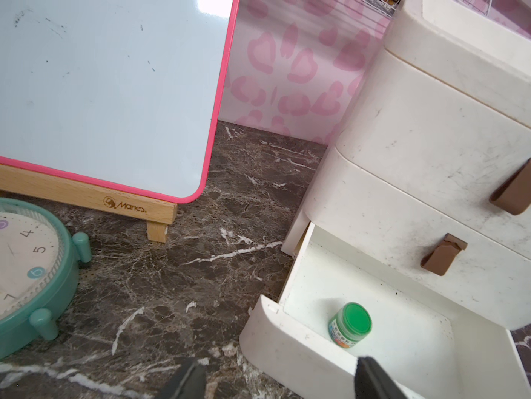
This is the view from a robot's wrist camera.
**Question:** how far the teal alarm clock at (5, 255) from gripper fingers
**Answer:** 23.2 cm

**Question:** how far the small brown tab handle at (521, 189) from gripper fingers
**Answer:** 21.2 cm

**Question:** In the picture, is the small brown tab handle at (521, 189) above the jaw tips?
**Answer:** yes

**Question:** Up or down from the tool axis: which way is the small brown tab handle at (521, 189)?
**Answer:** up

